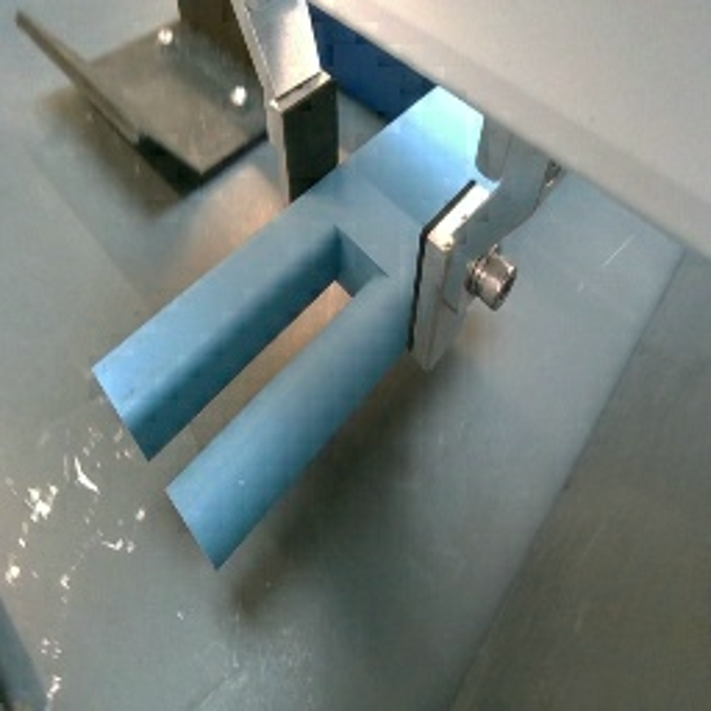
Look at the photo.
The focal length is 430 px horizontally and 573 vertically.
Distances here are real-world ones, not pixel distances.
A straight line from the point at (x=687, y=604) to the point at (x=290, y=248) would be 13 cm long.
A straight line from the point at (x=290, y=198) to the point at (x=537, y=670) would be 14 cm long.
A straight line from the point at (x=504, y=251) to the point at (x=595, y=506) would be 11 cm long.
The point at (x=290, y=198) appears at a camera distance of 16 cm.
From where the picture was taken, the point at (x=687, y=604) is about 11 cm away.
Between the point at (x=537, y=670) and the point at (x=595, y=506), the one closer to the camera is the point at (x=537, y=670).
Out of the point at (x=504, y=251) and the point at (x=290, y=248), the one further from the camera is the point at (x=504, y=251).
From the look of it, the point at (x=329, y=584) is 15 cm from the camera.
